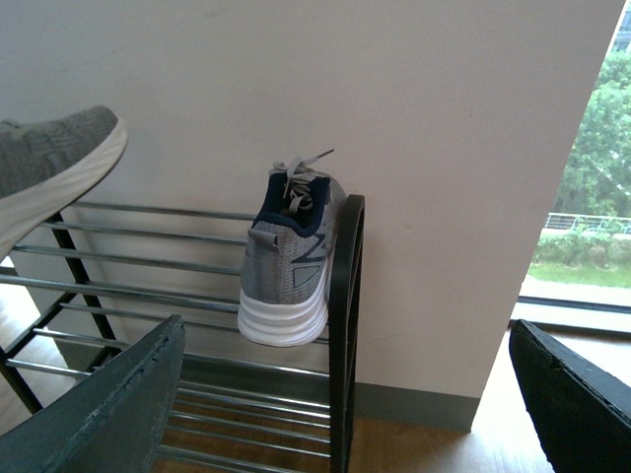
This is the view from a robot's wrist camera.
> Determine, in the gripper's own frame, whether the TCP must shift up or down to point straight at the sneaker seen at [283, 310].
down
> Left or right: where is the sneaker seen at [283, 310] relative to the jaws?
left
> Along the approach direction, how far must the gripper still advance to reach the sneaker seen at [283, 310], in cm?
17.2 centimeters
